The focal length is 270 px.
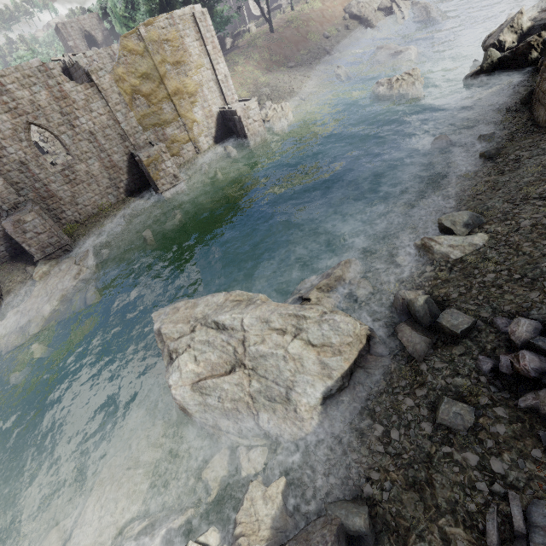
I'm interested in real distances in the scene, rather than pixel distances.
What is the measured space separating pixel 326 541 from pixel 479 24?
48790 millimetres

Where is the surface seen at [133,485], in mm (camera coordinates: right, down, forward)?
(-4658, 7080, 9117)

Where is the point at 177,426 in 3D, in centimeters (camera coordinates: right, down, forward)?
(-362, 578, 1030)

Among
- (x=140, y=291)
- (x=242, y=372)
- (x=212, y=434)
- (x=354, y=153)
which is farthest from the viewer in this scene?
(x=354, y=153)

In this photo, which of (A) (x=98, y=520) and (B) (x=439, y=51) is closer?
(A) (x=98, y=520)

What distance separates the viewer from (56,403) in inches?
508

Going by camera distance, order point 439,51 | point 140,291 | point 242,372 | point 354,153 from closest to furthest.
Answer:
point 242,372 < point 140,291 < point 354,153 < point 439,51

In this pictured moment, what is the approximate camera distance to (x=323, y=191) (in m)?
18.3

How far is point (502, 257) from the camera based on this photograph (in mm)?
8320

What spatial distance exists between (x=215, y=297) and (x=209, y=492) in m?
5.84

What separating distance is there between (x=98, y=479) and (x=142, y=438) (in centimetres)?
170

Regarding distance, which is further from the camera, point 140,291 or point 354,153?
point 354,153

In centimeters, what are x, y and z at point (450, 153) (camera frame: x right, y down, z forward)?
(959, -646, 1472)

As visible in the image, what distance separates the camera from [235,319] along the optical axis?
8570 mm

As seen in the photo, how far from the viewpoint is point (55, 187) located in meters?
20.6

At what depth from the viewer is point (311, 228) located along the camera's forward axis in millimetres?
16266

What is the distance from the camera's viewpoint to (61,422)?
39.8ft

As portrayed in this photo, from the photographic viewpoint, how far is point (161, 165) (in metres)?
21.6

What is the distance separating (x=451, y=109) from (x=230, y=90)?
60.9 feet

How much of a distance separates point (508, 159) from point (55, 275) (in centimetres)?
2589

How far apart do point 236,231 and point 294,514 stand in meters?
14.9

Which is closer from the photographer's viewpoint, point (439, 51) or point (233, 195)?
point (233, 195)

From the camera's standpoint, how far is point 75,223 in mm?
22203
